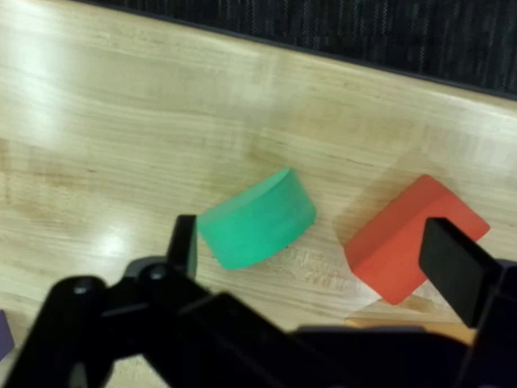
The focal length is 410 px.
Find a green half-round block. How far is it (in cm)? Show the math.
Position in the image: (250, 226)
Endpoints: (210, 248), (307, 196)
Size in pixels = √((307 − 210)² + (248 − 196)²) = 110 px
Actual size ≈ 7.3 cm
Distance from the camera = focal length × actual size ÷ size in pixels = 410 × 7.3 ÷ 110 = 27.2 cm
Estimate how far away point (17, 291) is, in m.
0.339
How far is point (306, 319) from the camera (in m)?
0.315
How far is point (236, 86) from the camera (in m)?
0.272
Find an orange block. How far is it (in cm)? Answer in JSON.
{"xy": [382, 248], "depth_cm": 25.1}
